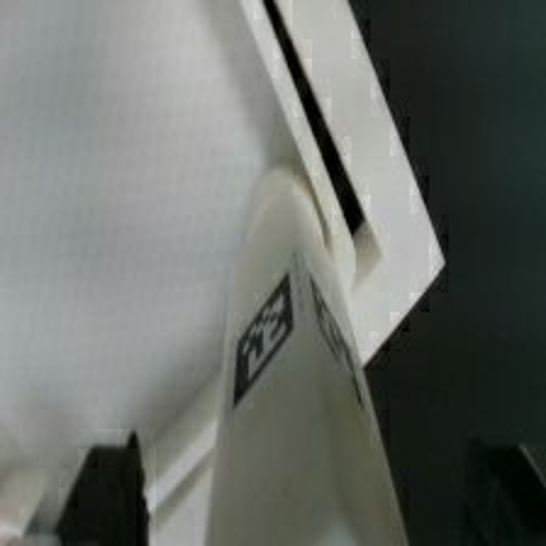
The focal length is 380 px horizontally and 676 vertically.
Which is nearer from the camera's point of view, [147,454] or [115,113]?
[115,113]

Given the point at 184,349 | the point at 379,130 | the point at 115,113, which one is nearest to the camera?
the point at 379,130

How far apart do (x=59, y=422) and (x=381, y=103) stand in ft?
0.594

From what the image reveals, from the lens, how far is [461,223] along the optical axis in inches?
7.56

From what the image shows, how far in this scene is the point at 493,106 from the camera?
181 mm

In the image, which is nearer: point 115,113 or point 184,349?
point 115,113

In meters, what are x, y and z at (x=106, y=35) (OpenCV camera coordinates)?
(-0.073, -0.056, 0.165)

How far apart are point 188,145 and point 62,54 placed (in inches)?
2.21

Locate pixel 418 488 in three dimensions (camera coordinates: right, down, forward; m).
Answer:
(0.082, 0.072, 0.225)

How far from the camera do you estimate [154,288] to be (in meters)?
0.189

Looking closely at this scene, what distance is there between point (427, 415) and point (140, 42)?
0.181 meters

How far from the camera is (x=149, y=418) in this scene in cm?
20.4

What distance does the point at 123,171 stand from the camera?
17.7 cm

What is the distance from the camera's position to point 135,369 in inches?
7.78

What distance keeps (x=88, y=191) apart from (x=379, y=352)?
150mm

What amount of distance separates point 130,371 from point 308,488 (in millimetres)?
157

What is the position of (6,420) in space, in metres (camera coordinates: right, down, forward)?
(-0.140, 0.044, 0.199)

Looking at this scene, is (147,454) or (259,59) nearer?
(259,59)

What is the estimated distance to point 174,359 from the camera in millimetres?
198

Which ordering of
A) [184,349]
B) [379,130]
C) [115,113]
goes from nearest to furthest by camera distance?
[379,130], [115,113], [184,349]

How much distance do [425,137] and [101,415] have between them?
0.593 ft

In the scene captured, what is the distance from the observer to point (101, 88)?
169mm

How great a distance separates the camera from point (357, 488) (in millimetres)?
67
